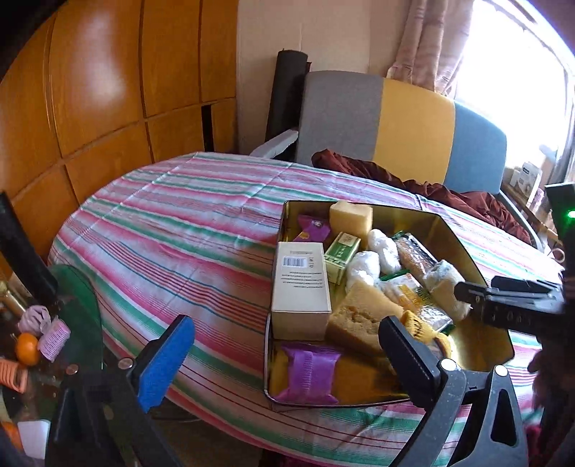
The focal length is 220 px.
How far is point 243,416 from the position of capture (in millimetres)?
159

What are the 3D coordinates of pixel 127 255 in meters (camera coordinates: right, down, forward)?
(-0.270, 0.008, 0.306)

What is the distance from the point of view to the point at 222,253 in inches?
12.52

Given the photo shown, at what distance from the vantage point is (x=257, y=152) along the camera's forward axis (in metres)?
0.71

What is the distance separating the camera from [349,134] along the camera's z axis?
2.954ft

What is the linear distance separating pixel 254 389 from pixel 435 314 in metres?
0.21

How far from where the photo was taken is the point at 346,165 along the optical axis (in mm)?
605

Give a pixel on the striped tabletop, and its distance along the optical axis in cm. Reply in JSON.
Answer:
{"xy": [173, 223], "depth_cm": 37.6}

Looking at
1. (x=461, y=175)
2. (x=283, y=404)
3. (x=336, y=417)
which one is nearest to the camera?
(x=283, y=404)

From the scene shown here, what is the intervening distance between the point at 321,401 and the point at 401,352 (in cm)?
10.9

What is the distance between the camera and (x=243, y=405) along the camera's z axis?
0.549 ft

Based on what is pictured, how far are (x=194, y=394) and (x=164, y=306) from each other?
0.12 metres

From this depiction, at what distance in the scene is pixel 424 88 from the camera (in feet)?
2.39

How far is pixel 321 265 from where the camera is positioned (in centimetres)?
22.6

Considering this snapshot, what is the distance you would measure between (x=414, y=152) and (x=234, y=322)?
103.5cm

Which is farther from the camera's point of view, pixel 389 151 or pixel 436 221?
pixel 389 151

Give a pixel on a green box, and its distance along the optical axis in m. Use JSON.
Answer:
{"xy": [341, 257], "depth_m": 0.268}

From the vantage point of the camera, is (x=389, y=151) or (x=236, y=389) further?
(x=389, y=151)

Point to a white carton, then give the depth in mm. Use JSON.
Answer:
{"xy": [300, 284], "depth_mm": 207}

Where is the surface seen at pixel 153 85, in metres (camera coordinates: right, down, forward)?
(-0.534, -0.669, 0.578)
